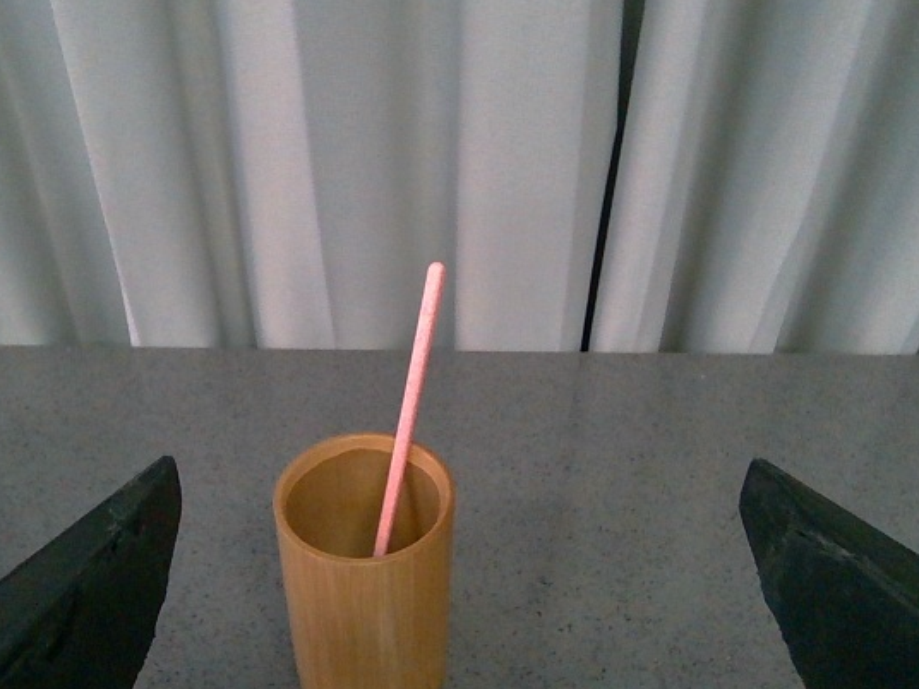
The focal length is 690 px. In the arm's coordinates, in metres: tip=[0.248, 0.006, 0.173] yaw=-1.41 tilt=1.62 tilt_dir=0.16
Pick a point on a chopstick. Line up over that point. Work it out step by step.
Chopstick: at (408, 405)
Where the gripper would land: below the image
Error right in the image ≈ -0.004 m
Error up in the image ≈ 0.191 m
Image right, in the arm's axes = (cos(yaw), sin(yaw)) = (cos(-1.41), sin(-1.41)) = (0.160, -0.987)
Image up, in the arm's axes = (-sin(yaw), cos(yaw)) = (0.987, 0.160)
Move = error right × image right + error up × image up = -0.004 × (0.160, -0.987) + 0.191 × (0.987, 0.160) = (0.188, 0.035) m
Goal = tip + move = (0.248, 0.006) + (0.188, 0.035) = (0.436, 0.041) m
Distance to move = √(0.188² + 0.035²) = 0.191 m
Lined up to begin with (within 0.02 m)? 0.191 ≥ 0.02, so no
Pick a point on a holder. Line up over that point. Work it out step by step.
Holder: at (360, 599)
Where the gripper would land: below the image
Error right in the image ≈ -0.026 m
Error up in the image ≈ 0.120 m
Image right, in the arm's axes = (cos(yaw), sin(yaw)) = (cos(-1.41), sin(-1.41)) = (0.160, -0.987)
Image up, in the arm's axes = (-sin(yaw), cos(yaw)) = (0.987, 0.160)
Move = error right × image right + error up × image up = -0.026 × (0.160, -0.987) + 0.120 × (0.987, 0.160) = (0.114, 0.045) m
Goal = tip + move = (0.248, 0.006) + (0.114, 0.045) = (0.362, 0.051) m
Distance to move = √(0.114² + 0.045²) = 0.123 m
Lined up to begin with (within 0.02 m)? 0.123 ≥ 0.02, so no
